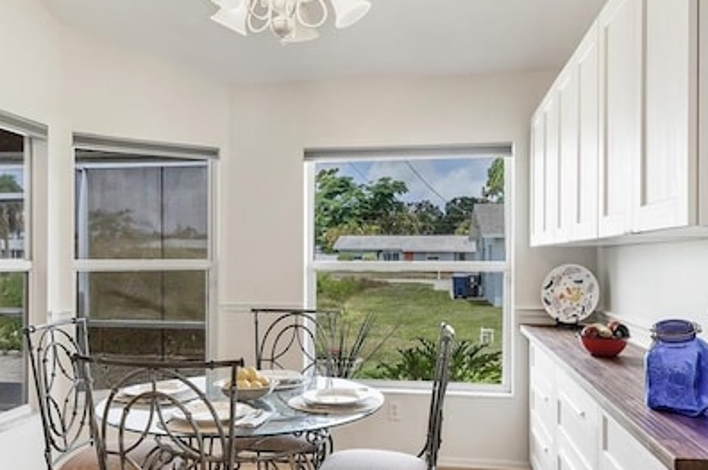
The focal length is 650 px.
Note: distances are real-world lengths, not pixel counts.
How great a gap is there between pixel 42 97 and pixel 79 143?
342mm

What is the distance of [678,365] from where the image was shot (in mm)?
1771

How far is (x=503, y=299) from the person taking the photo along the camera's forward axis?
13.4 ft

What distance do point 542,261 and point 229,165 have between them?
203cm

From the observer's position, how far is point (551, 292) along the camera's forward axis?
3786 millimetres

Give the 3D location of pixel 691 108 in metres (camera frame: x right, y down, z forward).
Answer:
(0.78, -0.29, 1.54)

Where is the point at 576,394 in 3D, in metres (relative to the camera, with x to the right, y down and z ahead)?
(0.85, 0.61, 2.49)

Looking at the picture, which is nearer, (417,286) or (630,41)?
(630,41)

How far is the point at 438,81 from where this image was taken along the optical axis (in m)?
4.00

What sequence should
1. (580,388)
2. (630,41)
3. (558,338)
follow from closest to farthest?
(630,41)
(580,388)
(558,338)

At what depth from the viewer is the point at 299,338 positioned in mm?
4014

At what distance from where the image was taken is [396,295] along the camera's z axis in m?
4.20

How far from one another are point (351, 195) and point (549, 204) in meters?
1.36

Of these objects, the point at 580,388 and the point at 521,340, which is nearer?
the point at 580,388

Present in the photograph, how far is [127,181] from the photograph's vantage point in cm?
395

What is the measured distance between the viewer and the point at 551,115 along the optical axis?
329 centimetres

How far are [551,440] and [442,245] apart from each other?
4.85 ft

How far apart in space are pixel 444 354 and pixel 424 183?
1.86 metres

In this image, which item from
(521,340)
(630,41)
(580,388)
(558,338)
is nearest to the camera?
(630,41)

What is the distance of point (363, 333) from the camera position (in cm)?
398

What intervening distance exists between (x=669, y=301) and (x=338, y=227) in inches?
83.0

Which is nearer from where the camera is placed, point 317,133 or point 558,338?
point 558,338

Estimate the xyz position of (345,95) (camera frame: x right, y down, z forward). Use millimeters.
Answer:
(-51, -868, 4083)
